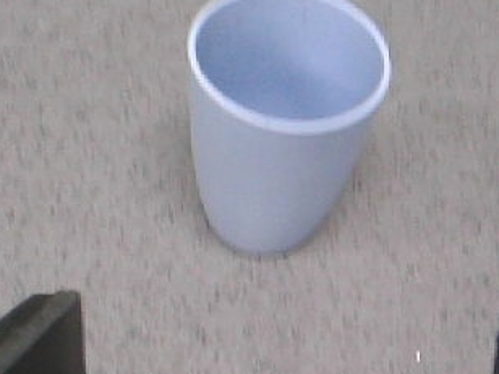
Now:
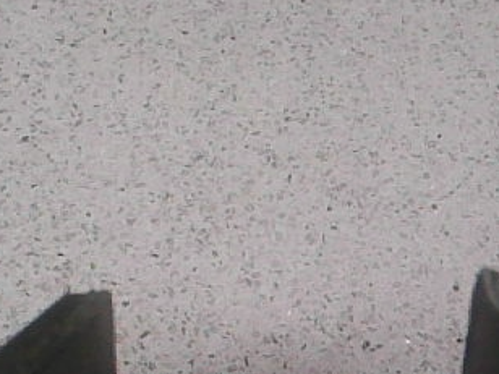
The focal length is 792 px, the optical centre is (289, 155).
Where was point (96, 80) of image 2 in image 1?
[41, 255]
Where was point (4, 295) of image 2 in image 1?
out of view
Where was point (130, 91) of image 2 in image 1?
[73, 266]
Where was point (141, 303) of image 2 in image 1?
out of view
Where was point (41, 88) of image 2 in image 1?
out of view
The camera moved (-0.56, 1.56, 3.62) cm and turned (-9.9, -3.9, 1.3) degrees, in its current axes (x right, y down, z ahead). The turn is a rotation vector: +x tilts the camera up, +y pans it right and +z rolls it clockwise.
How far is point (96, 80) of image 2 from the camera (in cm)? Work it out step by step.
Same point in image 1: (41, 255)
Lens distortion: small
With the camera's turn undone = (41, 255) rotated by (9.9, 3.9, -1.3) degrees = (101, 122)
Parallax in y = 122 - 80 = 42 px
Pixels from centre = 122 - 155 = -33 px
Depth = (focal length * move down - pixels from centre * move ahead) / parallax = (792 * 1.56 - (-33) * 3.62) / 42 = (1235.52 - (-119.46)) / 42 = 1354.98 / 42 = 32.3 cm
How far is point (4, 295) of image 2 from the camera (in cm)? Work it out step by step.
Same point in image 1: out of view, so can't triangulate
Depth ≈ 28.0 cm
